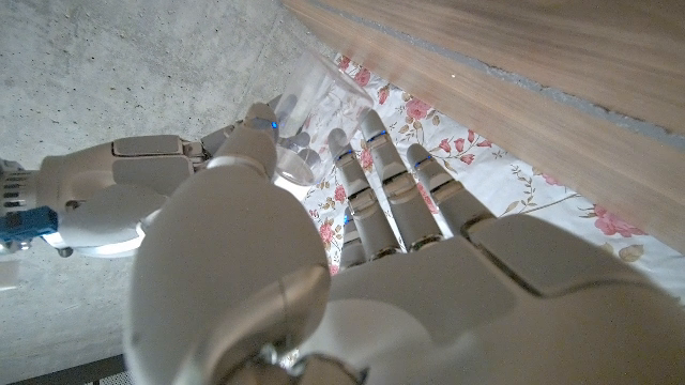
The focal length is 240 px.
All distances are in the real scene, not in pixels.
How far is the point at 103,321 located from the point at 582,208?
4.898 feet

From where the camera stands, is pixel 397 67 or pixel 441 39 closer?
pixel 441 39

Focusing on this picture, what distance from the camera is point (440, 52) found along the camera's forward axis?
0.843 ft

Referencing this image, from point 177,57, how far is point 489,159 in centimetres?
74.3

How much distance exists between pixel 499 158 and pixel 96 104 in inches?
34.62

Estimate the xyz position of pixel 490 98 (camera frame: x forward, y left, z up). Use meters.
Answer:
(0.272, -0.176, 0.105)

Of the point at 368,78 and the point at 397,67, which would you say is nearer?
the point at 397,67

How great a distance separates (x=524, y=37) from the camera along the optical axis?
6.06 inches

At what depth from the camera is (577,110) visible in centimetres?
18.2

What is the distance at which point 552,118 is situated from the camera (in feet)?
0.710

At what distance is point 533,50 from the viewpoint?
0.159 m

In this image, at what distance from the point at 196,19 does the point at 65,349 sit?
4.013ft

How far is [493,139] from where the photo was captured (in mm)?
411

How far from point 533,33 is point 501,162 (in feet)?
1.103

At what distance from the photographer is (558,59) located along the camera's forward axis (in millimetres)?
151

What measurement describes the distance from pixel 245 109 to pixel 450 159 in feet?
2.041

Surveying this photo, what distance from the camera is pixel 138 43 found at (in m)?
0.537

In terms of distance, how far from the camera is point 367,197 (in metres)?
0.123

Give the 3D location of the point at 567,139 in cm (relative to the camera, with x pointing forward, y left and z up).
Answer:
(23.3, -22.6, 5.3)

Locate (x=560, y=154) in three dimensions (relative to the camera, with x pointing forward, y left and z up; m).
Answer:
(0.276, -0.259, 0.047)

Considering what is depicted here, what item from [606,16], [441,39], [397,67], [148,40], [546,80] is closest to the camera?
[606,16]

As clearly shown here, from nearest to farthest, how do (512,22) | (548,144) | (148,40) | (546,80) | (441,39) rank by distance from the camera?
(512,22) < (546,80) < (441,39) < (548,144) < (148,40)
